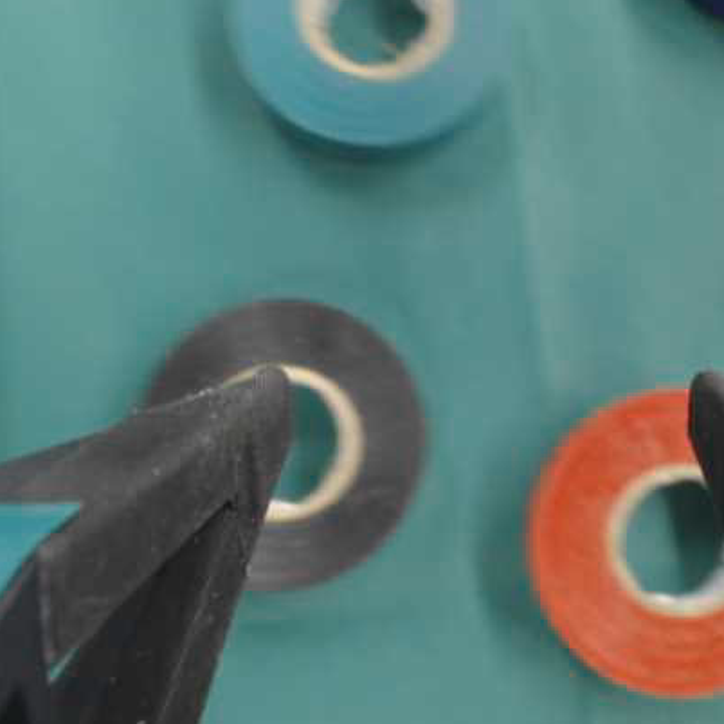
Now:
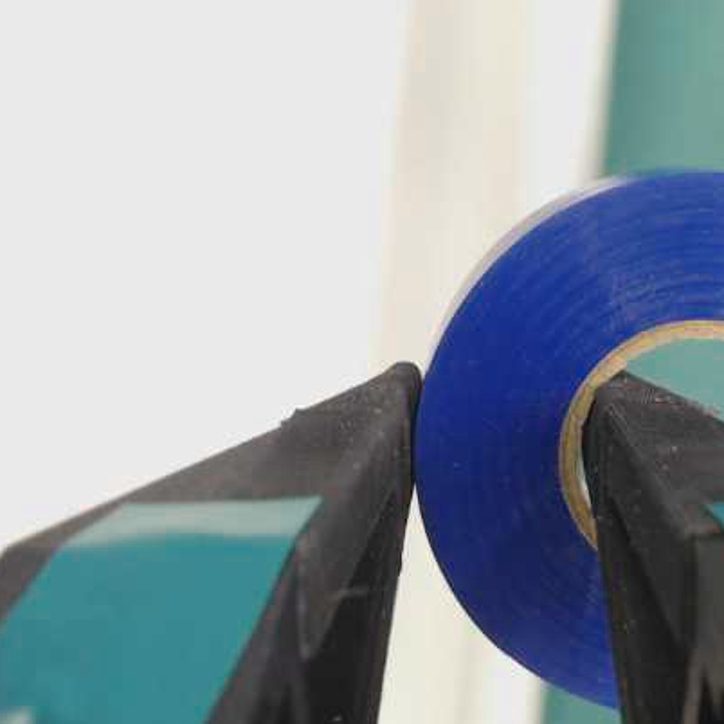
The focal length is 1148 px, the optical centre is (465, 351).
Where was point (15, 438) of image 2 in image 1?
out of view
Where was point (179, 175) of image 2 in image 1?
out of view
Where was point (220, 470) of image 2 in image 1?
on the gripper
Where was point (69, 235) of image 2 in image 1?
out of view
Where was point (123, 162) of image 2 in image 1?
out of view
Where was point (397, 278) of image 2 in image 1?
out of view
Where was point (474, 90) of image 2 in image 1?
out of view
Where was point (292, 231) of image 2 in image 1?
out of view
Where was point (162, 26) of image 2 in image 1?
out of view
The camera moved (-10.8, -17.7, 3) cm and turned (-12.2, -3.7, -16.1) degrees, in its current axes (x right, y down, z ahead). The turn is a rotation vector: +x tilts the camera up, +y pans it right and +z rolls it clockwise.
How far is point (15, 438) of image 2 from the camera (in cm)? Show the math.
Same point in image 1: out of view, so can't triangulate
Depth by eye ≈ 24.8 cm
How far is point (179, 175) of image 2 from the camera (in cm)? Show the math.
Same point in image 1: out of view, so can't triangulate
Depth by eye ≈ 24.2 cm
